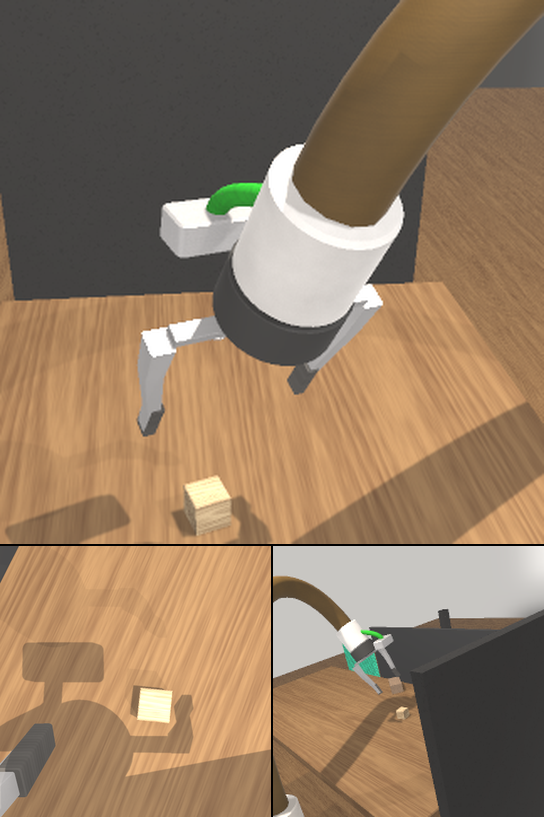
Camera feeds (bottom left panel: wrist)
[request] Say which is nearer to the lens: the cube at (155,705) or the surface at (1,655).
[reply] the cube at (155,705)
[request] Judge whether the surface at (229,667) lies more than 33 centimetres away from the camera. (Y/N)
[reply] N
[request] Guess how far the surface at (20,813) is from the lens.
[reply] 23.1 centimetres
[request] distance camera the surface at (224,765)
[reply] 21.8 centimetres
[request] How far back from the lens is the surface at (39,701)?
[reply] 24.4 centimetres
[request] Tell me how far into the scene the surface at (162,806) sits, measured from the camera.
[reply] 21.9 centimetres
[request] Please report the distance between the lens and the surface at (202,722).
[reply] 22.5 centimetres
